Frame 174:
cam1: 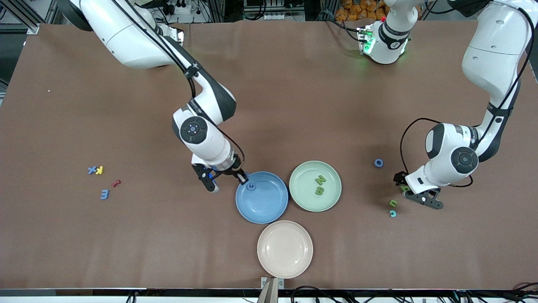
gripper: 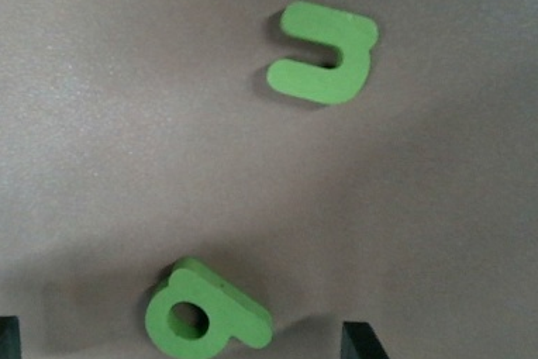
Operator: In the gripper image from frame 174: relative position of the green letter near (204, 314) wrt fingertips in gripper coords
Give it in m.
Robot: right by 0.007 m, up by 0.014 m, back by 0.008 m
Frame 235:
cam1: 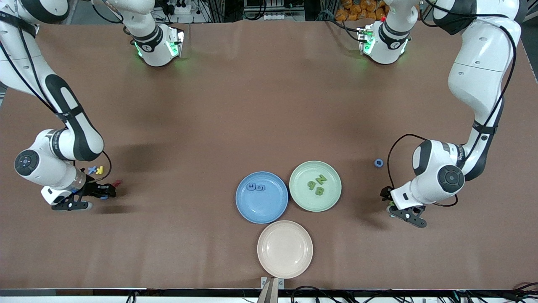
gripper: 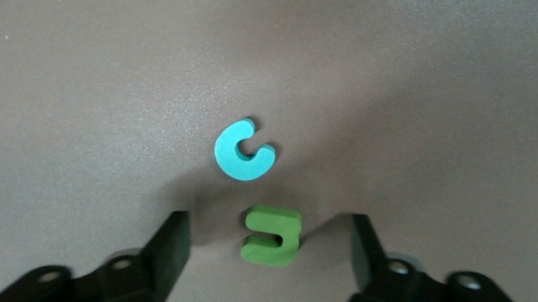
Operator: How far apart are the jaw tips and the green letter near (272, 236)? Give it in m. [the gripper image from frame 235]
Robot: 0.008 m
